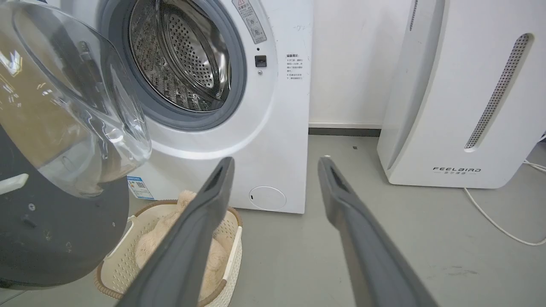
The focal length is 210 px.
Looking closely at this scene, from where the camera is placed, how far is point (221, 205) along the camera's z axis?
0.088m

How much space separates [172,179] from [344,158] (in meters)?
0.681

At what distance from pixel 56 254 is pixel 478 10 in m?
0.781

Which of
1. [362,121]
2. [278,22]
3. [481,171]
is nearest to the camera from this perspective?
[278,22]

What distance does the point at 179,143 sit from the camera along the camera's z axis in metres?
0.579

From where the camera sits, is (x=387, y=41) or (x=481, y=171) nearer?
(x=481, y=171)

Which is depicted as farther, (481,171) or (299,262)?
(481,171)

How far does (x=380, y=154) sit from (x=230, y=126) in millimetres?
634

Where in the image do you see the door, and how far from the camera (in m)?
(51, 239), 0.185 m

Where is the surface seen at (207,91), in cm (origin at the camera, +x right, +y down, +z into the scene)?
(-26.3, -24.1, 84.6)

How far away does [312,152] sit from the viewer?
95.6 centimetres

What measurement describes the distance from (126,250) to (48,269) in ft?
1.200

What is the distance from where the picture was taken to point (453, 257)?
53.6 cm

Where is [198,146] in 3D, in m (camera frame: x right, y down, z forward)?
(-0.201, -0.013, 0.574)

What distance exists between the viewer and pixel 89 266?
0.759 ft

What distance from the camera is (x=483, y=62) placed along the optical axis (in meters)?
0.459

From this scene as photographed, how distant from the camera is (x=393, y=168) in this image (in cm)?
70.8

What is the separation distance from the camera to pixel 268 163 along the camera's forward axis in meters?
0.549
